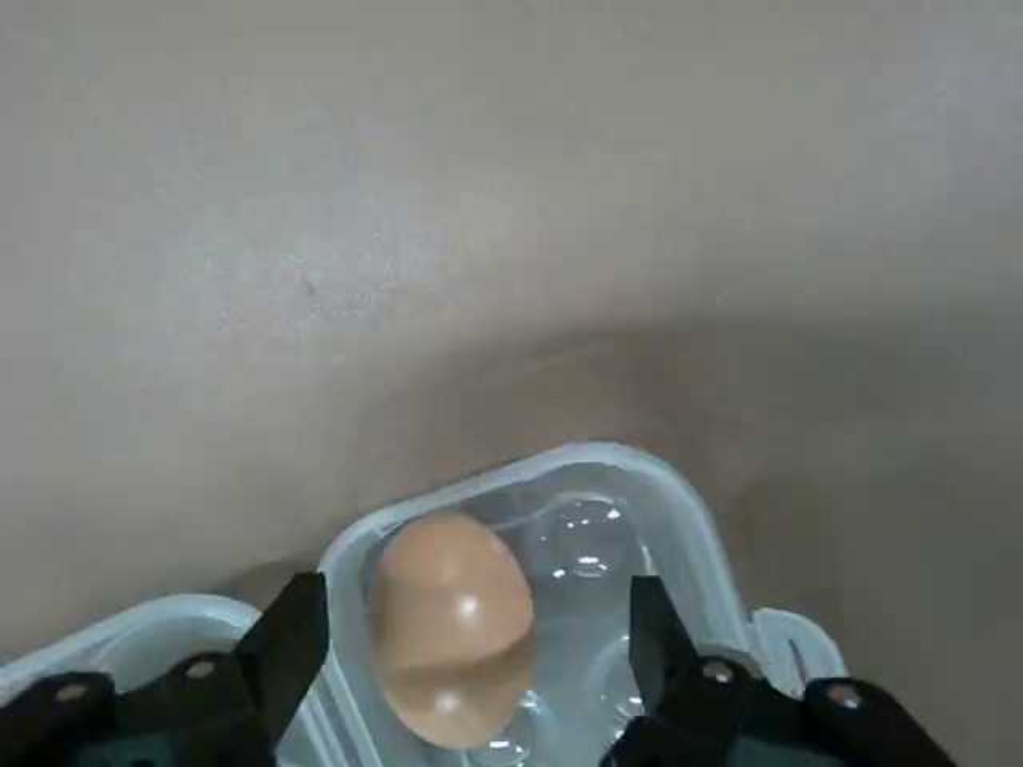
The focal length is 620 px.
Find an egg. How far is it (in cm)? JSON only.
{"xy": [449, 592], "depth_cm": 14.5}
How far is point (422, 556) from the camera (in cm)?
15.0
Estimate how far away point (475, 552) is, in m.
0.150
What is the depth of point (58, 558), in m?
0.189
